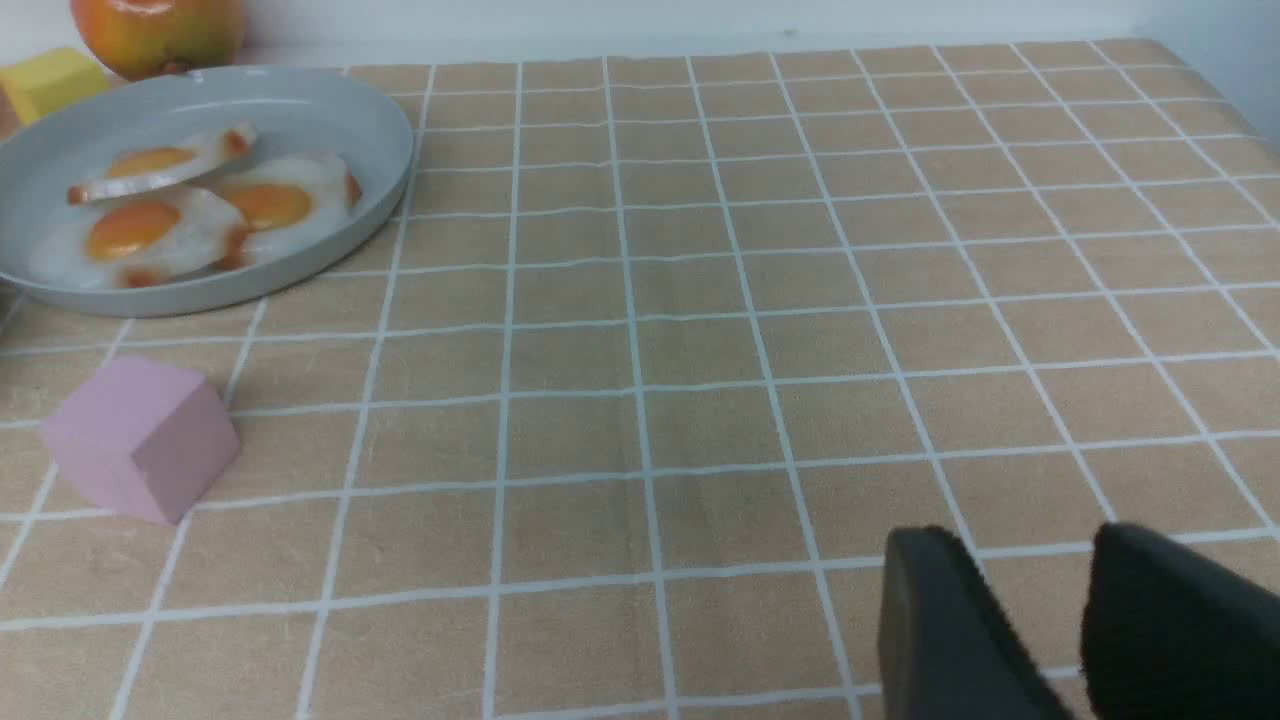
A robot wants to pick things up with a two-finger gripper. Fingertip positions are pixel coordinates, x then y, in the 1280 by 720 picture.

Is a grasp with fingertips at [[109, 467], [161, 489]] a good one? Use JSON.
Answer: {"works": false, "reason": "too_narrow"}

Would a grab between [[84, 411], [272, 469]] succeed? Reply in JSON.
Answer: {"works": true}

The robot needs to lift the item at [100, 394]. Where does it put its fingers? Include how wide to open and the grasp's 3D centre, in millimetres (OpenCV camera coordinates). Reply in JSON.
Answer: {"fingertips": [[47, 485], [258, 445]], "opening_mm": 62, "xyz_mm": [-158, 28, 285]}

